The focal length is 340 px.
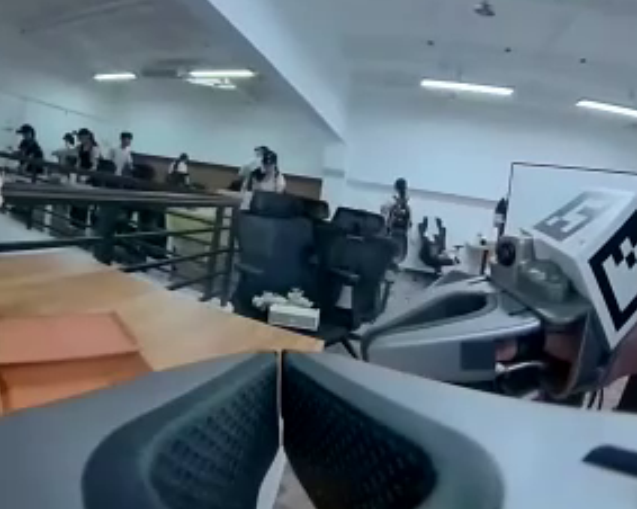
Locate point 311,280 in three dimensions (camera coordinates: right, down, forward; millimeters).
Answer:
(-44, 179, 2348)

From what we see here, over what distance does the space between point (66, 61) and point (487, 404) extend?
24.744ft

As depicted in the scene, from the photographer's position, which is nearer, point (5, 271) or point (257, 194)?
point (5, 271)

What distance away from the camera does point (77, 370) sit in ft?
1.65

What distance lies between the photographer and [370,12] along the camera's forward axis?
361.0 cm

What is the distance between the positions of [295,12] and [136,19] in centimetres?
284.7

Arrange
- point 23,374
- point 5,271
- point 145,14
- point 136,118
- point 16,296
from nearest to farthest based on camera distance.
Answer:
1. point 23,374
2. point 16,296
3. point 5,271
4. point 145,14
5. point 136,118

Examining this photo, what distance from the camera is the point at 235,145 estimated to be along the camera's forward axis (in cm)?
566.6

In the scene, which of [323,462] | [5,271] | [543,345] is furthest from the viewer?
[5,271]

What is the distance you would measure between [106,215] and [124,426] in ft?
5.59

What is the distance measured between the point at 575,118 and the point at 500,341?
707.4cm

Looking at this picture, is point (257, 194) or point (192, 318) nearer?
point (192, 318)

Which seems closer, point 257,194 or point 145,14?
point 257,194

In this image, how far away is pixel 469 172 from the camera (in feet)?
18.64

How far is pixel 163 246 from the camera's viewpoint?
332.1cm

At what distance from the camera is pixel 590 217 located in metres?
0.21

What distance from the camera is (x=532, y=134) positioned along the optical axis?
5343 mm

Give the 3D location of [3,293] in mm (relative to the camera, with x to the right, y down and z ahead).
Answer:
(-802, 140, 681)

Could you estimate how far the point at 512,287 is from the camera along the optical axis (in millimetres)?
235

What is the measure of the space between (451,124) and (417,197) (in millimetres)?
1431

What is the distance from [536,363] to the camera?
208 mm

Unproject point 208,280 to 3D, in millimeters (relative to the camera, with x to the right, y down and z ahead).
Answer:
(-953, 244, 2895)

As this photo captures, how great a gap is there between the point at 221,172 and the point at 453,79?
4239 millimetres
